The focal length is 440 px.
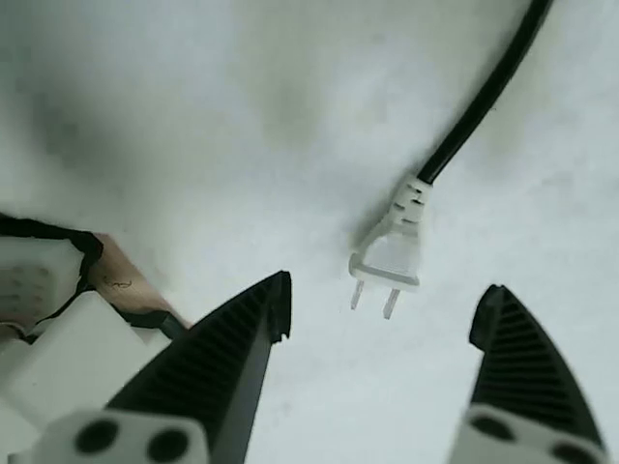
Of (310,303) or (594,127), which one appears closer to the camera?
(594,127)

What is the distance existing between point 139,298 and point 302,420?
10.1cm

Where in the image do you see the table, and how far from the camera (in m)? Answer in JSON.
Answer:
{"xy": [146, 116], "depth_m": 0.151}

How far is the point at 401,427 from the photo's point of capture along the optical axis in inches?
8.35

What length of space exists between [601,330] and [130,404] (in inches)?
6.35

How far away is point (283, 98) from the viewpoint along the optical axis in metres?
0.141

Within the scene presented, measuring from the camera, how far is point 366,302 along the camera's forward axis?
17.6cm

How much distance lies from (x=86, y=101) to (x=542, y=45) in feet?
0.464

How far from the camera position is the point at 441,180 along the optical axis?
14.2 centimetres

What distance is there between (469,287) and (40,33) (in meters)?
0.169

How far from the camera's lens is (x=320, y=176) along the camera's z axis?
0.152 m

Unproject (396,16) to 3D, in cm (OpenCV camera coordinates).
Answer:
(2.5, -5.7, 11.9)

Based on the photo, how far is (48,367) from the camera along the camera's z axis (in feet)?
0.490

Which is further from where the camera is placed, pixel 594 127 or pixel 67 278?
pixel 67 278

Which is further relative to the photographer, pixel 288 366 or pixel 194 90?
pixel 288 366

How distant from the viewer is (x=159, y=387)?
88 mm

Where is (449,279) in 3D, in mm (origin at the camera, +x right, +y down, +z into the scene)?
(53, 20, 162)

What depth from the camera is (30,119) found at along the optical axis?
15.7 cm
